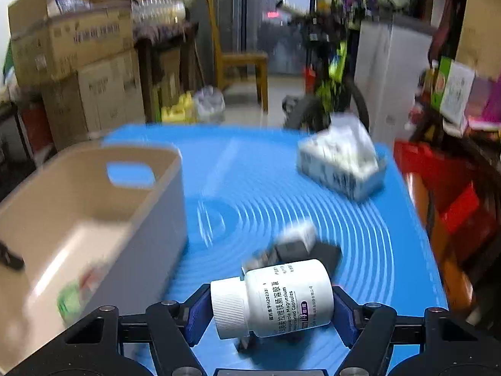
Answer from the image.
<question>Quick one: tapping the white tissue pack to move it farther from the ribbed white cap at (230, 309). right or left side, as seen in the image?</question>
<answer>left</answer>
<question>To keep the oval handle cutout in view, which half of the photo should you cover, the left or right?</question>
<answer>right</answer>
<question>Suppose the image is cut down the middle and the two halves trade places. Would the oval handle cutout then sit in the right-hand half?</question>
<answer>yes</answer>
<question>With equal real widths, which would appear narrower in the image: the ribbed white cap at (230, 309) or the white tissue pack?</question>
<answer>the white tissue pack</answer>
<question>To carry the ribbed white cap at (230, 309) over to the white tissue pack, should the arm head toward the right side of the frame?</question>
<answer>yes</answer>
<question>In a smallest-to-largest lineup, would putting the white tissue pack after the ribbed white cap at (230, 309) be a mistake?</question>
<answer>no</answer>
